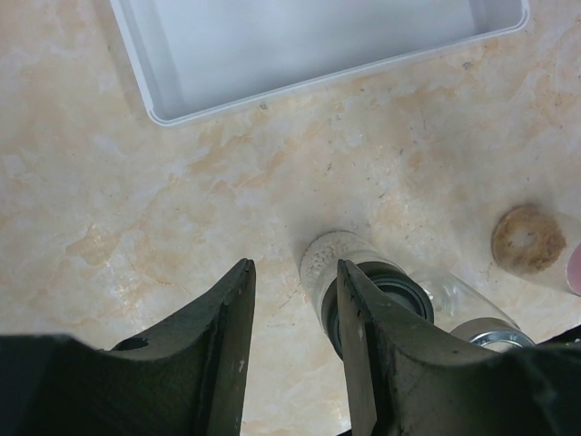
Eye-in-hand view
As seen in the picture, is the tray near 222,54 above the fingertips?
Yes.
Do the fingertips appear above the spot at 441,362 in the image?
Yes.
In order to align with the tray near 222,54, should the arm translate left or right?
The answer is left.
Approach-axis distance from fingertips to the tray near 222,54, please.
Around 0.194 metres forward.
